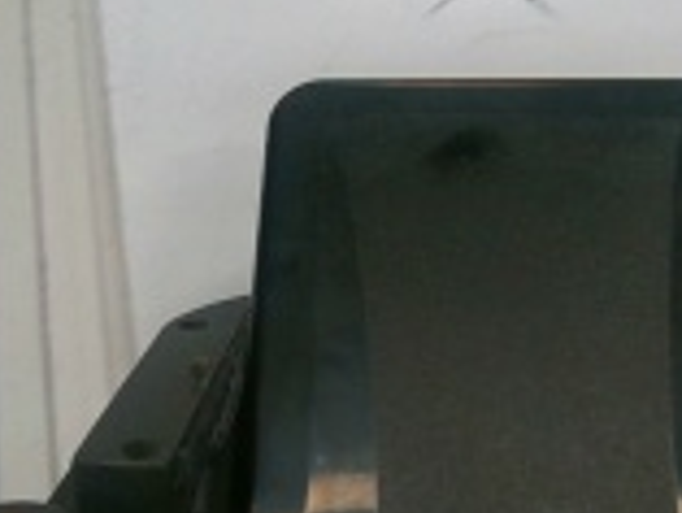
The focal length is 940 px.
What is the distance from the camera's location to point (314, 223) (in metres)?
0.093

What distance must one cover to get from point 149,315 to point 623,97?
0.063m

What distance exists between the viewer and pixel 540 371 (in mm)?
82

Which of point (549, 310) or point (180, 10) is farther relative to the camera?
point (180, 10)

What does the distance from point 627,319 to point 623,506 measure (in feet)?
0.060

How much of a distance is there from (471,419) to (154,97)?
8.1cm

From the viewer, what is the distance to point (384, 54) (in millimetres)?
143

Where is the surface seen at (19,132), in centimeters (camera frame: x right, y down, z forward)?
(-4.4, -1.7, 13.6)

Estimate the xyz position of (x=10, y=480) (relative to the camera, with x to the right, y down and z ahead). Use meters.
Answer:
(-0.036, 0.025, 0.103)

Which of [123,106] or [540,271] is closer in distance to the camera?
[540,271]

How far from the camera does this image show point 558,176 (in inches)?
3.72

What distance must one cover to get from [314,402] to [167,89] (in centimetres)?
7.4

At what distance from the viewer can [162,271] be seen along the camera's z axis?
0.125m

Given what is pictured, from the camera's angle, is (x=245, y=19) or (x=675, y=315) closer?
(x=675, y=315)

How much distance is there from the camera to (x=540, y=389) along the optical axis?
81mm

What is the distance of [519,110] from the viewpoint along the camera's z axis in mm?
99

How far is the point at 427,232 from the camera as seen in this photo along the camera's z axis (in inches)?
3.59

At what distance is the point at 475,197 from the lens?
0.093 metres

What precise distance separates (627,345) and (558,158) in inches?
0.86

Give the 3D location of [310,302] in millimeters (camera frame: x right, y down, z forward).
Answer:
(-3, 4, 88)
